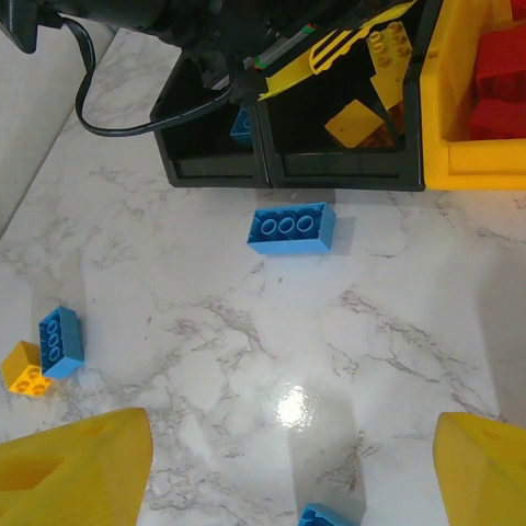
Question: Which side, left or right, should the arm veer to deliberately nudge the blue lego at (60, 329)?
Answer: left

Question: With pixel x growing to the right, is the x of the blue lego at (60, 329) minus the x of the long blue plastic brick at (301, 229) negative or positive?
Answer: negative

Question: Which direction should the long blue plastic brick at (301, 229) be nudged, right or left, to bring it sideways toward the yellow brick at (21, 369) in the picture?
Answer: left

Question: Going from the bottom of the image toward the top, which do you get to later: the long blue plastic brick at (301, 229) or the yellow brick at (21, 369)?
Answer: the long blue plastic brick

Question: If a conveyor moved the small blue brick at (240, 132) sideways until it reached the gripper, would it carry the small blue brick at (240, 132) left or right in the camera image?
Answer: right

